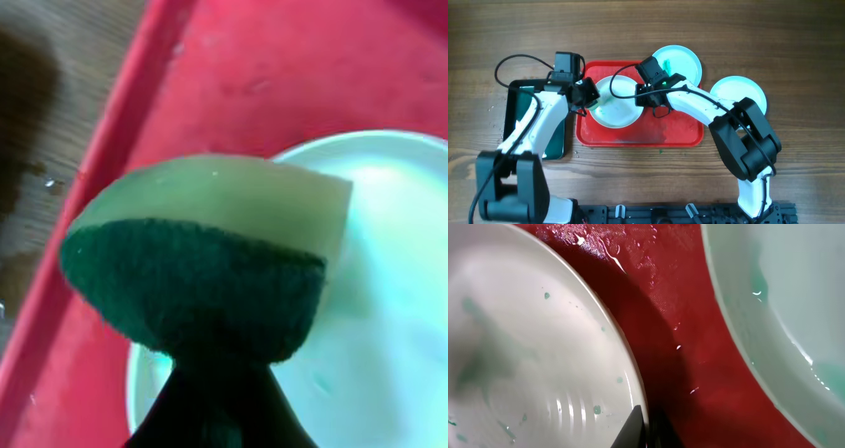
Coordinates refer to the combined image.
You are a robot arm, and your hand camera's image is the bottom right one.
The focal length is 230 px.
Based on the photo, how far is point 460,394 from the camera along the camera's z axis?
137 mm

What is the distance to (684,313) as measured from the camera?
0.087 m

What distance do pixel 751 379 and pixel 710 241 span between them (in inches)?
2.04

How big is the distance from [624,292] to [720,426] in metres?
0.066

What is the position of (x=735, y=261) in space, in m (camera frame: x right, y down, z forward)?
(0.031, -0.025, 0.077)

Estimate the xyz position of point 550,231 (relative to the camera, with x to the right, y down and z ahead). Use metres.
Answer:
(-0.043, -0.047, 0.102)

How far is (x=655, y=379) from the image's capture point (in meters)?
0.095

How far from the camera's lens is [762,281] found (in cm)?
7.4

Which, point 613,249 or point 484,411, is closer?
point 613,249

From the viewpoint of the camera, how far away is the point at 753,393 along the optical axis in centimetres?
8.3

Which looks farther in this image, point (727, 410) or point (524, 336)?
point (524, 336)

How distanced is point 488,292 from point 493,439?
0.274 ft

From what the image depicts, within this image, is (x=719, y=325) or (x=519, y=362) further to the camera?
(x=519, y=362)

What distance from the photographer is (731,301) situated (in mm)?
80

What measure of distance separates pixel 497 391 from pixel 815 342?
0.150 m

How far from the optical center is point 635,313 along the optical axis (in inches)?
3.69

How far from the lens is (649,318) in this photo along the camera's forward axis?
0.092m
